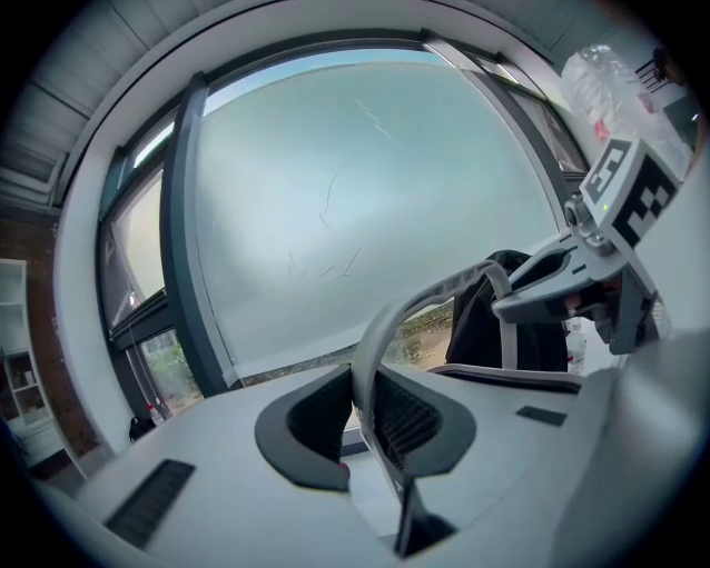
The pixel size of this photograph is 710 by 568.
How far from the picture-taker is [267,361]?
0.482m

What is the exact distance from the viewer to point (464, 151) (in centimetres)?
49.5

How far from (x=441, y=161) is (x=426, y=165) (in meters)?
0.069

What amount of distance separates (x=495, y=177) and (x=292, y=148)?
0.806 metres

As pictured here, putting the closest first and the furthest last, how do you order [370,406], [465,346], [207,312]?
1. [370,406]
2. [465,346]
3. [207,312]

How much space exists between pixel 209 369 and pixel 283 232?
48.1 centimetres

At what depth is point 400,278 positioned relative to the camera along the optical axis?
19.25 inches

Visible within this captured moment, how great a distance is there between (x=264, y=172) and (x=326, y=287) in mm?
452

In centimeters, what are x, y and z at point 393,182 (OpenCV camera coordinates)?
(12.3, -32.7, 48.6)

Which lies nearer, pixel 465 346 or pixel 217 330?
pixel 465 346

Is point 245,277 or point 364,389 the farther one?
point 245,277

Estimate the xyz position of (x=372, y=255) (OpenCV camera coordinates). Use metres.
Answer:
(0.051, -0.085, 0.486)

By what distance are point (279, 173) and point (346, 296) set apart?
46.2 centimetres

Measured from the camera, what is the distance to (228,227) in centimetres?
47.4

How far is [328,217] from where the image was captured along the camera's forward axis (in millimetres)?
481

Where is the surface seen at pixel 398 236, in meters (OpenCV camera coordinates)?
(0.133, -0.145, 0.488)

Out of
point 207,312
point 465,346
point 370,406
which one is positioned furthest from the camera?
point 207,312

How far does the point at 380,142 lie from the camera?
0.483m

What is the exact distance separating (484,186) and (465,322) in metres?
0.578

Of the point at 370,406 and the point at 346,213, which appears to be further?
the point at 346,213

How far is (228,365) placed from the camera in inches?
18.12

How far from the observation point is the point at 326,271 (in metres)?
0.483

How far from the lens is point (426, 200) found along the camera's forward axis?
49.0 cm
